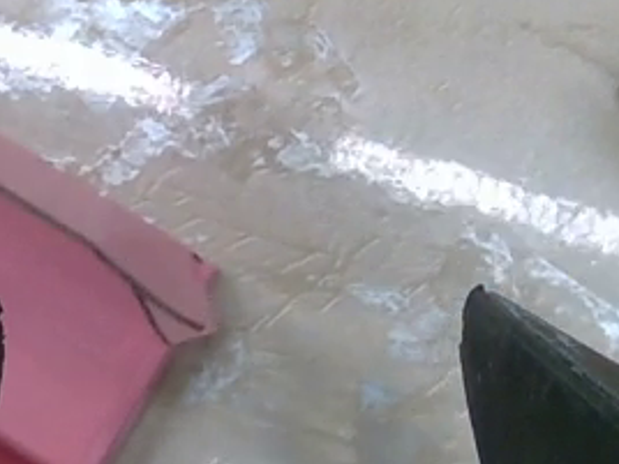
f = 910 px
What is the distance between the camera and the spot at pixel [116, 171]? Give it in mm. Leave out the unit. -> 266
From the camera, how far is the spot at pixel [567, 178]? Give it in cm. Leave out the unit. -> 25.7
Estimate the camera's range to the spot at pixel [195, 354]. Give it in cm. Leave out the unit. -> 26.0
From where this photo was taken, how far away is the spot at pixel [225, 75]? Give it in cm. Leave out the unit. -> 26.6
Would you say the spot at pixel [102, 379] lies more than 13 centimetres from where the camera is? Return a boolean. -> true
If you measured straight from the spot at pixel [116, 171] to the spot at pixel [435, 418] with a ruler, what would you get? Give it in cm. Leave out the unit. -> 11.5
